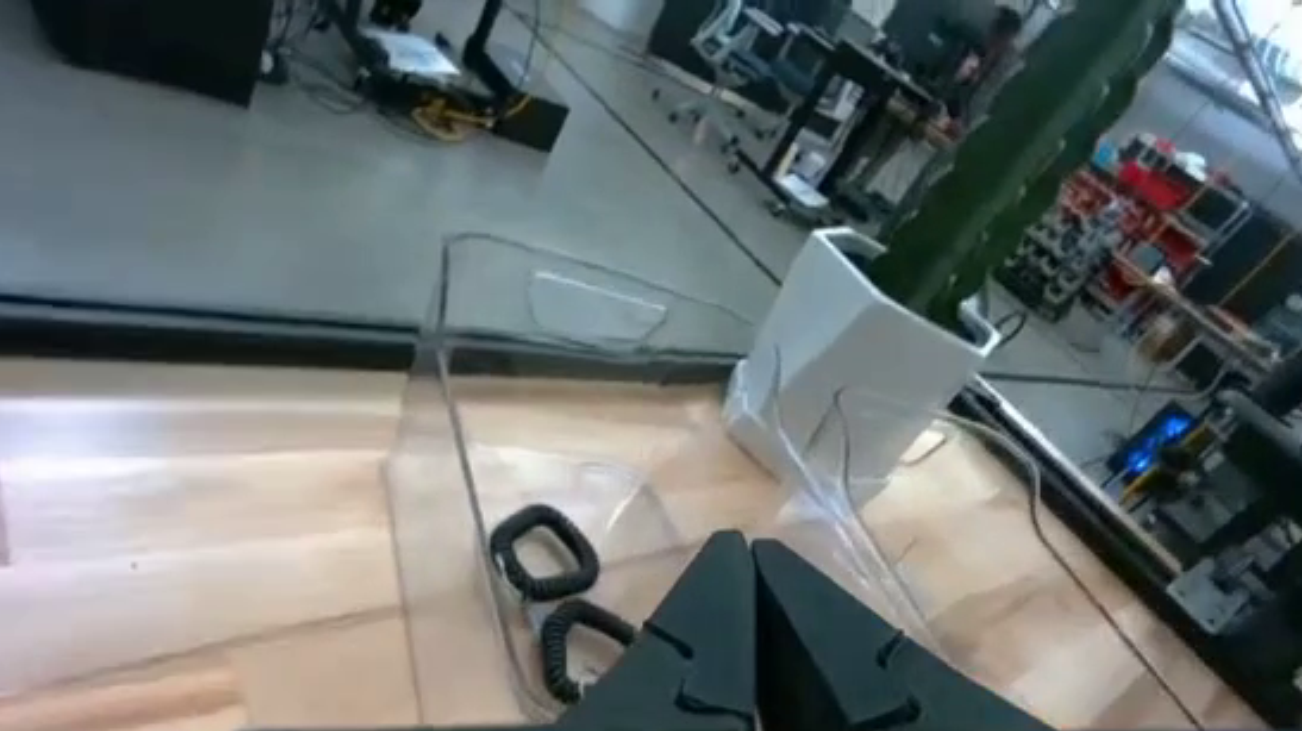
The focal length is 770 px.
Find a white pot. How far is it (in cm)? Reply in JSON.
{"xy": [841, 344], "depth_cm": 46.2}
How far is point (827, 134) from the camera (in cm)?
376.9
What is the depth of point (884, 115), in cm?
362.3
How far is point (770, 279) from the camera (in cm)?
302.1
